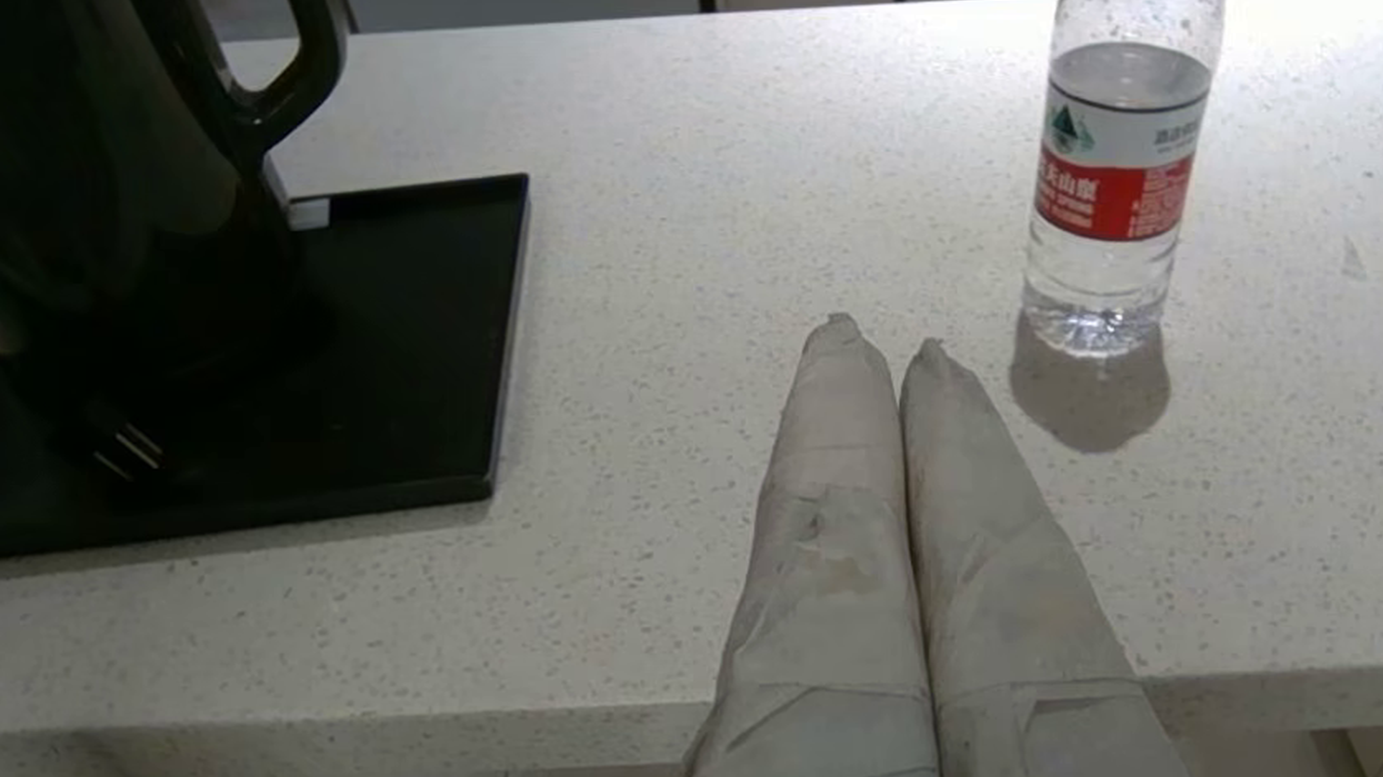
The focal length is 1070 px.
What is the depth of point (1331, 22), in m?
0.732
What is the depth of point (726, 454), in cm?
44.4
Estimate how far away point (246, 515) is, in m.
0.419
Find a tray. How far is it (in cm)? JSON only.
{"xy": [355, 433], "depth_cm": 46.0}
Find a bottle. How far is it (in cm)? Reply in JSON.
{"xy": [1139, 12], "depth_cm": 38.7}
